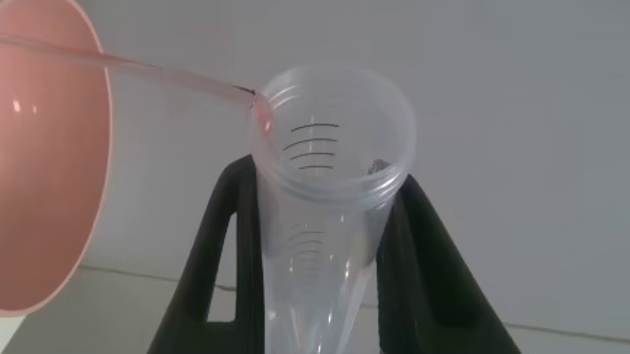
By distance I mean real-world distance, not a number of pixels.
The straight-line distance between the spot at pixel (172, 175) and the spot at pixel (16, 252) is thirteen centimetres.
In this image, the depth of the spot at pixel (168, 75) is roughly thirty-one centimetres.
The range from the camera to the spot at pixel (588, 257) is forty centimetres.
